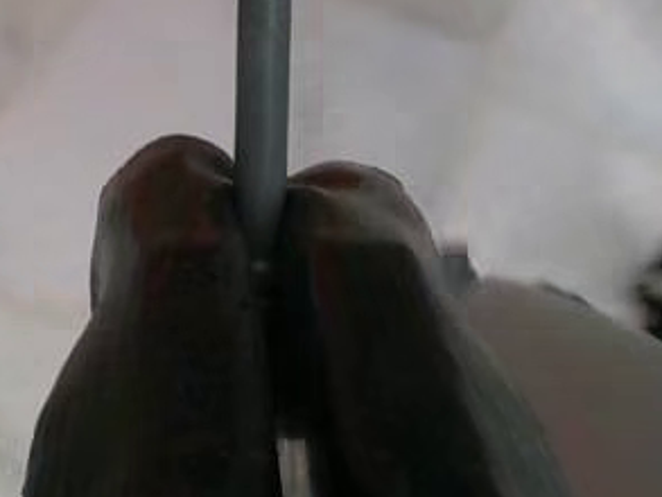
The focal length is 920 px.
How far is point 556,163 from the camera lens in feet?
2.20

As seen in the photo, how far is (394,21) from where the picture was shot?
65.4 centimetres

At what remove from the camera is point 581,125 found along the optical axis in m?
0.67

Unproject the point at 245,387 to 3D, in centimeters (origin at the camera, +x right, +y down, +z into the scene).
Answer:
(-0.6, 0.9, 6.3)

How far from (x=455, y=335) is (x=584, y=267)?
2.070 ft

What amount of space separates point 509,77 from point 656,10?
112mm

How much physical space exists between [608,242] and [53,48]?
1.367 ft

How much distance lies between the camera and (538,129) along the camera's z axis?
0.67 meters

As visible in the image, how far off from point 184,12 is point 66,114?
113mm

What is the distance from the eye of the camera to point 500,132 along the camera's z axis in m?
0.67

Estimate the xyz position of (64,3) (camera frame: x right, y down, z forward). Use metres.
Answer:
(-0.192, -0.177, 0.633)

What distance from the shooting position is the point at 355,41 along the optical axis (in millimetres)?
653

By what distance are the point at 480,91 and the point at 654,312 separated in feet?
0.64

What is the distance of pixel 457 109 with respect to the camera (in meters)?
0.66

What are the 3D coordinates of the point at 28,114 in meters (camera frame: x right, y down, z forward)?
(-0.219, -0.097, 0.639)

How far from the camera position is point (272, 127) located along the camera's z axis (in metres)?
0.09

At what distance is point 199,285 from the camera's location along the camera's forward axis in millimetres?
70
